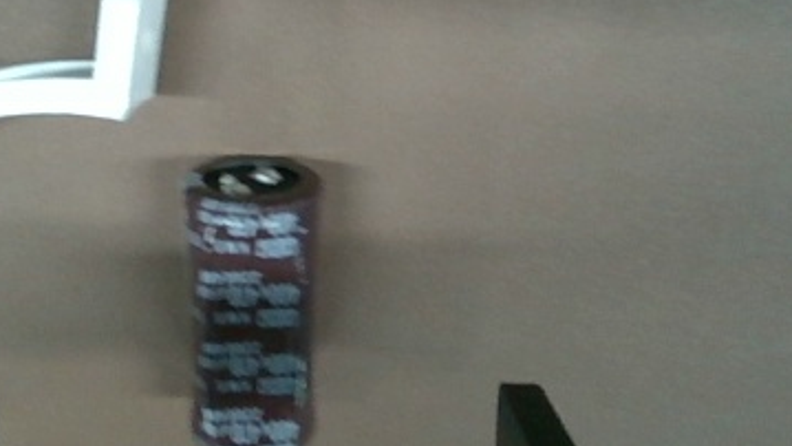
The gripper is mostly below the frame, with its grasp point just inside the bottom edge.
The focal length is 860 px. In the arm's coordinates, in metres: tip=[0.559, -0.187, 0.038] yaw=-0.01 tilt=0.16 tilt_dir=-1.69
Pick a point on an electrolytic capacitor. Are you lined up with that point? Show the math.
Electrolytic capacitor: at (252, 308)
Spot straight below the gripper: (250, 380)
Offset right in the picture: about 0.001 m
Offset up in the picture: about 0.017 m
Picture right, in the arm's axes = (cos(yaw), sin(yaw)) = (cos(-0.01), sin(-0.01)) = (1.000, -0.010)
Picture up, in the arm's axes = (-sin(yaw), cos(yaw)) = (0.010, 1.000)
Move = offset right * picture right + offset up * picture up = 0.001 * (1.000, -0.010) + 0.017 * (0.010, 1.000) = (0.001, 0.017) m
Target = tip + move = (0.559, -0.187) + (0.001, 0.017) = (0.560, -0.170) m
Distance to move = sqrt(0.001^2 + 0.017^2) = 0.017 m
Lined up (within 0.02 m)? 0.017 < 0.02, so yes
